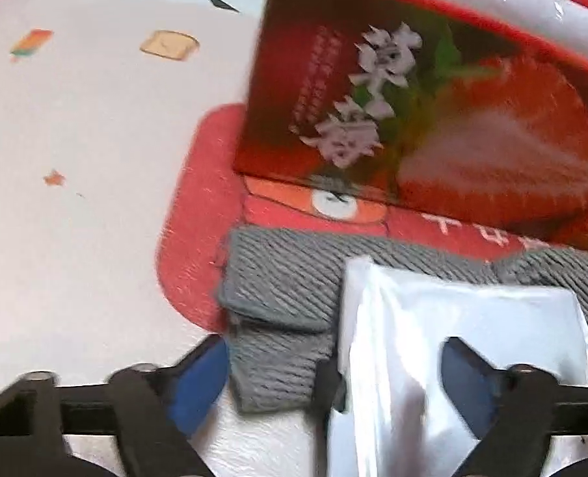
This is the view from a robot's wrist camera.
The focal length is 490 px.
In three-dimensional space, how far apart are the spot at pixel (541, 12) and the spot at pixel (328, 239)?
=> Straight line: 15.3 cm.
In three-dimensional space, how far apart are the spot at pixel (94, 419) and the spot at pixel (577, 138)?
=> Straight line: 26.5 cm.
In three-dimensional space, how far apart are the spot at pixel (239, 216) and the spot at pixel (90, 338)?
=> Straight line: 10.3 cm.
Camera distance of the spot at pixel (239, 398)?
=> 18.9 cm, roughly.
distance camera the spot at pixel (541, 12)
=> The depth is 19.5 cm.
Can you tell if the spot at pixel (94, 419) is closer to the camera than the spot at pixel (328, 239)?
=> yes
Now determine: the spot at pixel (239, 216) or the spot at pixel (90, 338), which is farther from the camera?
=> I think the spot at pixel (239, 216).
